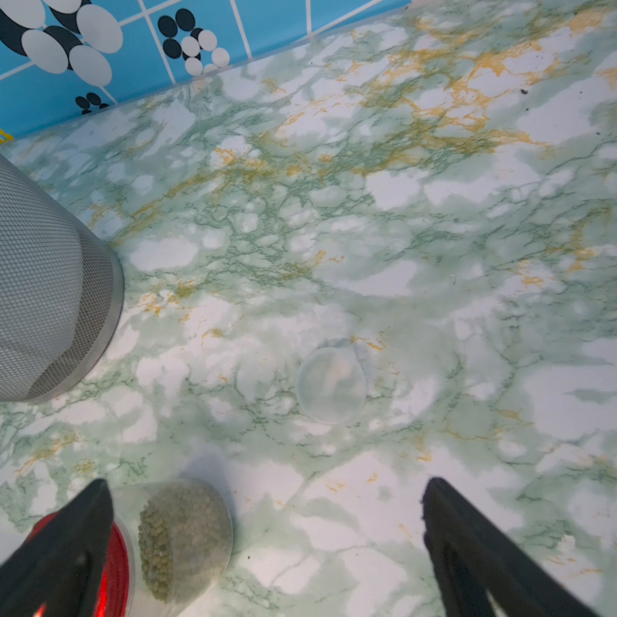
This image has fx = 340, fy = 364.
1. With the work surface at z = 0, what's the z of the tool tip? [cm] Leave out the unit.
18.3
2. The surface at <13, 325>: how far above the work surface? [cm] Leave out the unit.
9.2
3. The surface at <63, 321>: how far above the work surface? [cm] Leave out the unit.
5.5
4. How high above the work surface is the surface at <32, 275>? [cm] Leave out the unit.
10.0
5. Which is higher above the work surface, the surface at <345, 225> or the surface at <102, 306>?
surface at <102, 306>
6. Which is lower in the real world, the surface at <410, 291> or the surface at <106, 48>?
surface at <410, 291>
